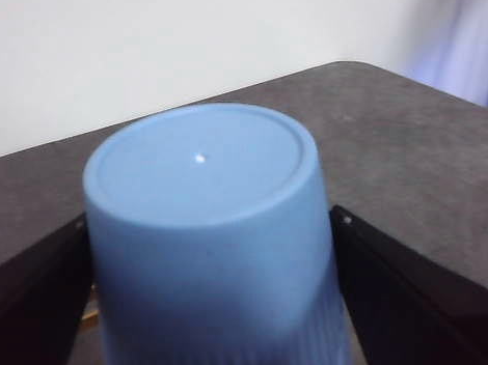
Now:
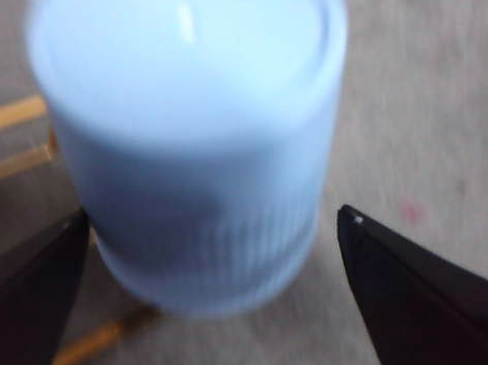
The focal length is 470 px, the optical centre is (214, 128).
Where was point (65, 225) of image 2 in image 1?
on the gripper
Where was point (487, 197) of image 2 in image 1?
out of view
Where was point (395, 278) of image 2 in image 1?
on the gripper
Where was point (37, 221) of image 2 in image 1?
out of view
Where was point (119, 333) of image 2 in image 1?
out of view
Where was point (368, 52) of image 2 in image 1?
hidden
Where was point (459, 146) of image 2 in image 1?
out of view
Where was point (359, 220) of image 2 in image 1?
on the gripper
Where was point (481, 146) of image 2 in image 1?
out of view
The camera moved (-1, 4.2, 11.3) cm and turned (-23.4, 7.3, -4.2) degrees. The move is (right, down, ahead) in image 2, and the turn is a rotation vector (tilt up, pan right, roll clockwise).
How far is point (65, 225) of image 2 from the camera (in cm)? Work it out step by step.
Same point in image 1: it moves with the camera, so can't triangulate
Depth by eye ≈ 11.8 cm
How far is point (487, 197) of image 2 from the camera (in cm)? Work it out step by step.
Same point in image 1: out of view, so can't triangulate
Depth by eye ≈ 25.6 cm
